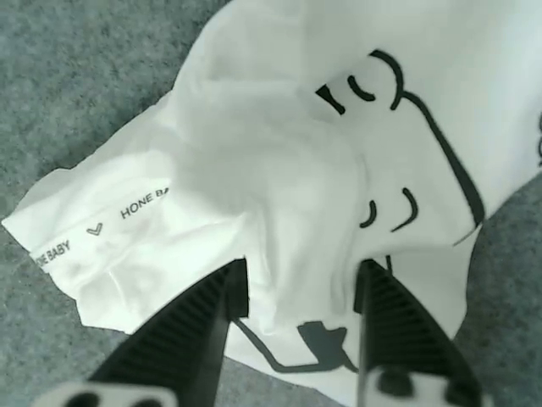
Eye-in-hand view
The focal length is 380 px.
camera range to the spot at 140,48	0.171 meters
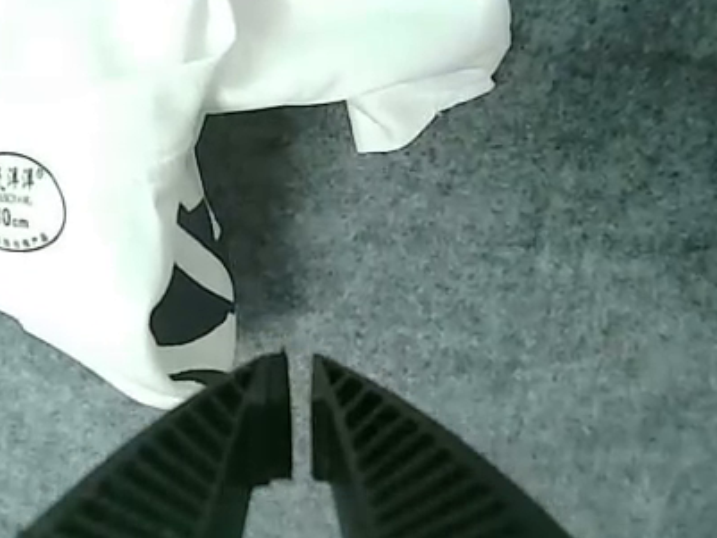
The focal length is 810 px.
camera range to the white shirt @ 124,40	0.166 meters
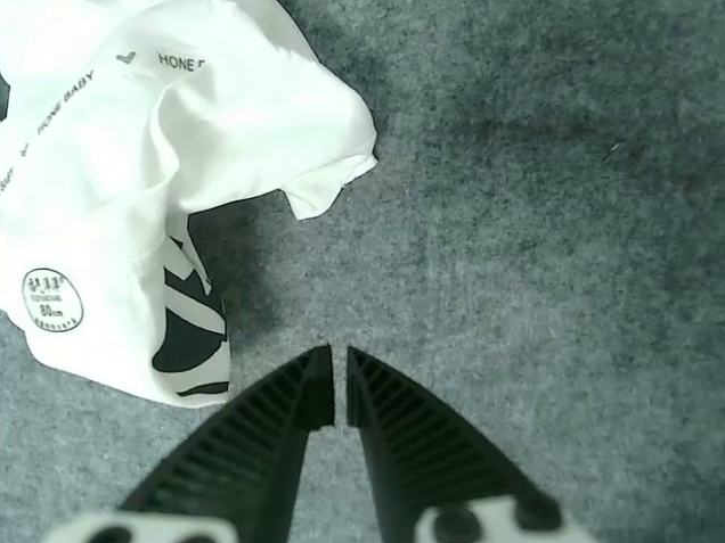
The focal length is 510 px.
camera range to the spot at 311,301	0.229 meters
